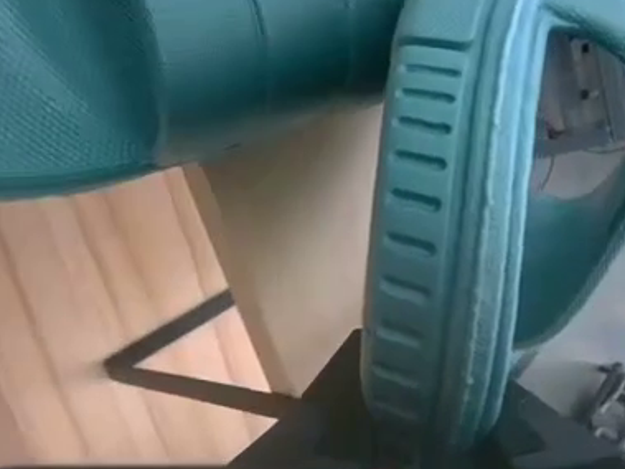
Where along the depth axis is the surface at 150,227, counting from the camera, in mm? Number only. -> 320
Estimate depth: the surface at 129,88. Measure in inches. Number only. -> 4.6
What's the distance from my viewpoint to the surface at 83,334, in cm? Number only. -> 28.6
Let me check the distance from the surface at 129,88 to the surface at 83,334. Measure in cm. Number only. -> 20.5
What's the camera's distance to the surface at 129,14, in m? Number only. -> 0.110
